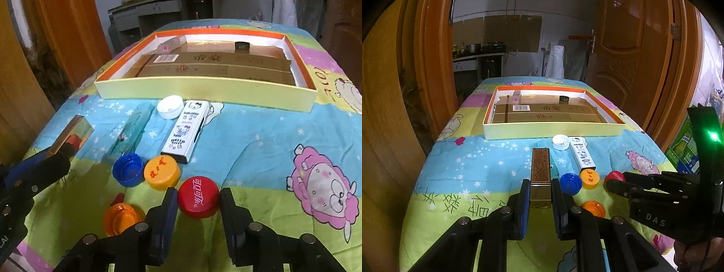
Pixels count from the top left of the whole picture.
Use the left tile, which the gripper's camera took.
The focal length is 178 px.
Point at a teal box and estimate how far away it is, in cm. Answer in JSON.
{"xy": [134, 130], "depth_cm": 17.8}
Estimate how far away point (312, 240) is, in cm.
6.2
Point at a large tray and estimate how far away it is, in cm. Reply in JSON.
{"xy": [203, 90], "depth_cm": 19.7}
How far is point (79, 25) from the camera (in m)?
0.245
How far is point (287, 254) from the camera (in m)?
0.063
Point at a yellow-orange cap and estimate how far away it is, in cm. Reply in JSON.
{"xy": [162, 172], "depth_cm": 13.9}
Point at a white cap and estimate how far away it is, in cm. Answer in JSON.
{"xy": [170, 107], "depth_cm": 19.4}
